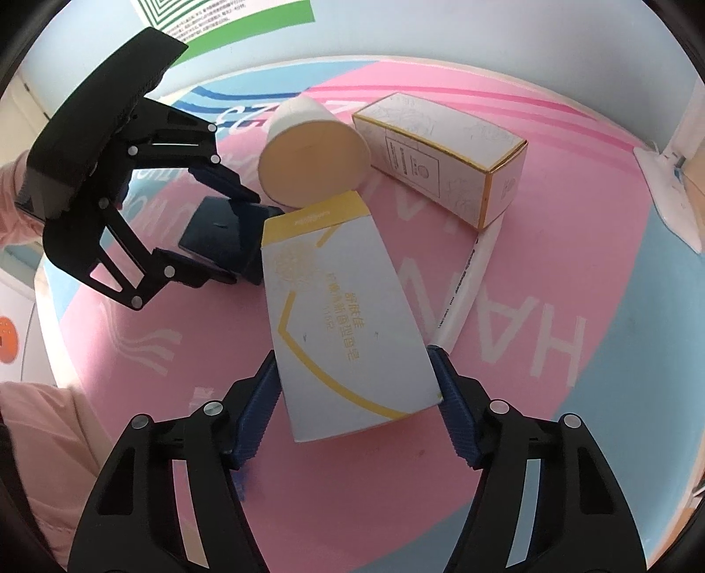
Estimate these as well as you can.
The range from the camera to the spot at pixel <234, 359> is 156 mm.
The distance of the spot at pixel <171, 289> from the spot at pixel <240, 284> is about 74 mm.
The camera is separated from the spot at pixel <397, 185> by 188 mm.
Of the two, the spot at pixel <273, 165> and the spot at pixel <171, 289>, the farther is the spot at pixel <171, 289>.
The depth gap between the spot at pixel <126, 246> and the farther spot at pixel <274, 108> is 164 mm.
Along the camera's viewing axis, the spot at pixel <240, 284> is 177 mm out.
